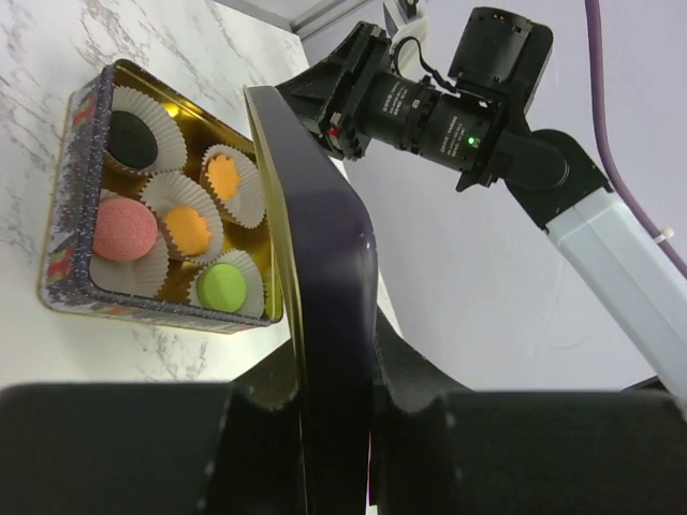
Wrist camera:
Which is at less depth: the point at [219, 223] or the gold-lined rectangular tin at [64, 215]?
The gold-lined rectangular tin at [64, 215].
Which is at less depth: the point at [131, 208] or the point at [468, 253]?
The point at [131, 208].
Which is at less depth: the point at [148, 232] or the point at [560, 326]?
The point at [148, 232].
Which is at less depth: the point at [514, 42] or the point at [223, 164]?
The point at [514, 42].
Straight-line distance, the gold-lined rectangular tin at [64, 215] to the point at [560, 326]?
642 mm.
